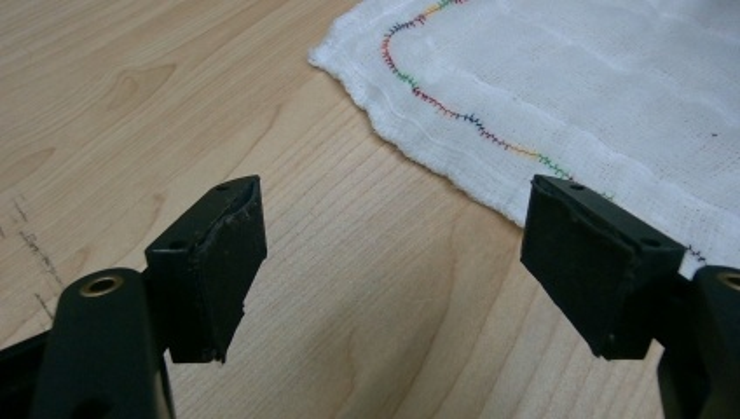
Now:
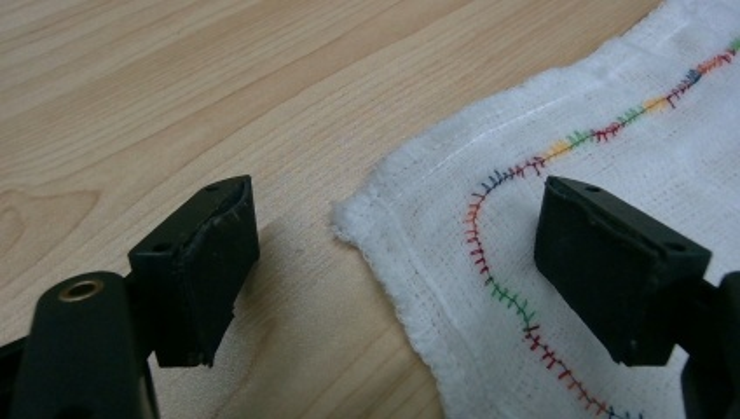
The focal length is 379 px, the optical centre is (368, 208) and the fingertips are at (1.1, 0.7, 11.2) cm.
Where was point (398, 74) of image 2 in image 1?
out of view
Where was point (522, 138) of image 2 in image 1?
[410, 6]
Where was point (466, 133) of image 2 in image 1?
[380, 8]
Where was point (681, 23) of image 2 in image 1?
out of view
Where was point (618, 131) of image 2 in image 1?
out of view
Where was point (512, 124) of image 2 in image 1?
[407, 3]
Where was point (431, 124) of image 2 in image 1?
[356, 4]
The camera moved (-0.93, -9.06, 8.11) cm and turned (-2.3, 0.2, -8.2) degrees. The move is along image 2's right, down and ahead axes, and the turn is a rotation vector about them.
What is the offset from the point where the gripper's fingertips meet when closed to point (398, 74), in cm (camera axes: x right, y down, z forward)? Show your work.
Same point in image 1: out of view, so can't triangulate
Estimated depth ~ 13.0 cm
Right of the camera = (x - centre x) * depth / focal length = (398 - 368) * 13.0 / 379 = 1.0 cm
Down from the camera = (y - centre y) * depth / focal length = (74 - 208) * 13.0 / 379 = -4.6 cm
Offset = (right, down, depth) - fingertips = (1.0, -4.6, 13.0) - (1.1, 0.7, 11.2) = (-0.1, -5.3, 1.8) cm
Between the fingers? no
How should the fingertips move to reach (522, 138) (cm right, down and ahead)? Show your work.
Same point in image 1: (410, 6)
Lens distortion: small
With the camera's turn undone = (410, 6) rotated by (2.3, -0.2, 8.2) degrees = (440, -6)
Disparity in y = -6 - 138 = -144 px
Pixels from centre = -6 - 208 = -214 px
Depth = (focal length * move down - pixels from centre * move ahead) / disparity = (379 * (-9.06) - (-214) * 8.11) / (-144) = (-3433.74 - (-1735.54)) / (-144) = -1698.2 / (-144) = 11.8 cm
Right of the camera = (x - centre x) * depth / focal length = (522 - 368) * 11.8 / 379 = 4.8 cm
Down from the camera = (y - centre y) * depth / focal length = (138 - 208) * 11.8 / 379 = -2.2 cm
Offset = (right, down, depth) - fingertips = (4.8, -2.2, 11.8) - (1.1, 0.7, 11.2) = (3.7, -2.9, 0.6) cm
Between the fingers? no
